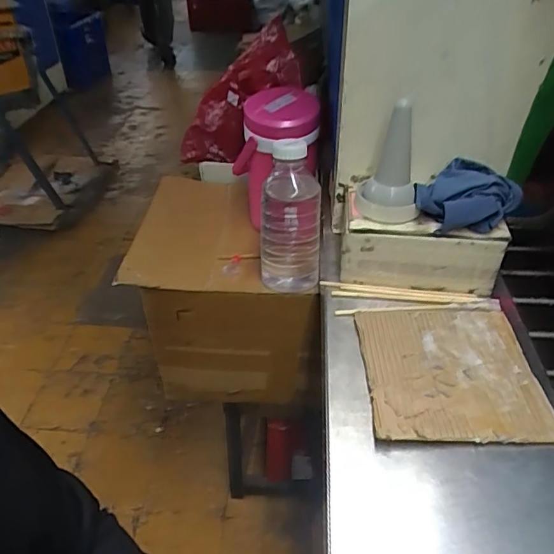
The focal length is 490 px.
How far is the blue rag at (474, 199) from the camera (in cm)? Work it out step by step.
Edge pixels: (414, 195), (522, 195)
Actual size ≈ 13.2 cm
Size in the image = 522 - 414 = 108 px
Depth = focal length × actual size / size in the image = 490 × 13.2 / 108 = 59.9 cm
